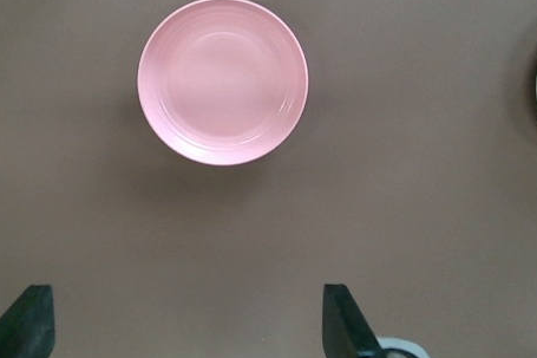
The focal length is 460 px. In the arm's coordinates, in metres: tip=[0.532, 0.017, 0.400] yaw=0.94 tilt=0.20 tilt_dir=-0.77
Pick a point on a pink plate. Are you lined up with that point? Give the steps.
Pink plate: pixel (223, 80)
Going straight down, the gripper lands at: (219, 78)
Gap right in the image ≈ 0.006 m
Gap up in the image ≈ -0.003 m
Image right, in the arm's axes = (cos(yaw), sin(yaw)) = (cos(0.94), sin(0.94)) = (0.590, 0.808)
Image up, in the arm's axes = (-sin(yaw), cos(yaw)) = (-0.808, 0.590)
Move = gap right × image right + gap up × image up = 0.006 × (0.590, 0.808) + (-0.003) × (-0.808, 0.590) = (0.006, 0.003) m
Target = tip + move = (0.532, 0.017) + (0.006, 0.003) = (0.538, 0.020) m
Distance to move = √(0.006² + 0.003²) = 0.007 m
Lined up (within 0.02 m)? 0.007 < 0.02, so yes
